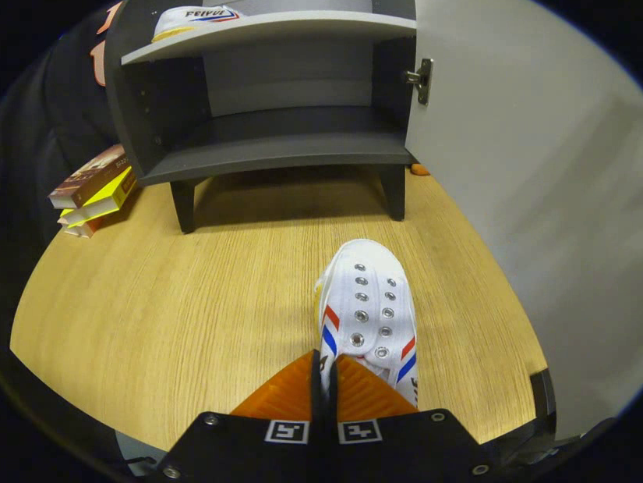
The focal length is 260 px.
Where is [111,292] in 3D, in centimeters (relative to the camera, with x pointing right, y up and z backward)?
(-28.6, -7.7, -25.5)

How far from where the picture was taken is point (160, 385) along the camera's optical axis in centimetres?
18.0

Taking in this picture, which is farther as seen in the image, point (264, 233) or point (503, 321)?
point (264, 233)

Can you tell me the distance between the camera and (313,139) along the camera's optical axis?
0.967 feet

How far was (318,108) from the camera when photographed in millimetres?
420

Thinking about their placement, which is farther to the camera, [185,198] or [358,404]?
[185,198]

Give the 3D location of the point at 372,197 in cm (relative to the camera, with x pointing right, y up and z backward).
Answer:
(7.5, 7.5, -36.5)

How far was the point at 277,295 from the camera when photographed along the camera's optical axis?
254 millimetres

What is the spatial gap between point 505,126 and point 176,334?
0.350 meters

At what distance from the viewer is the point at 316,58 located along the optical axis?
0.350 metres

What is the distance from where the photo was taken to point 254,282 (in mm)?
265

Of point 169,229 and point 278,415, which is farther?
point 169,229

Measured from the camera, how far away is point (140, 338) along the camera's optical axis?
0.215 meters

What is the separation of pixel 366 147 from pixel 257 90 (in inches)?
11.55

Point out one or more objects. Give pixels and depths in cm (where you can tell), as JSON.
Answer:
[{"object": "books", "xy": [92, 190]}, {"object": "open cabinet door", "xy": [521, 161], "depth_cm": 11.3}, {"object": "desk", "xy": [171, 324], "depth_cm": 22.9}, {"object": "shoe cabinet", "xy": [271, 114], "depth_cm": 39.5}]

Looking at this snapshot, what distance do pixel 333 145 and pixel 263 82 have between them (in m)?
0.267

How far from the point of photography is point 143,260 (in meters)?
0.291

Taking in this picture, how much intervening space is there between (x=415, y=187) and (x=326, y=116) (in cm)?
19.9
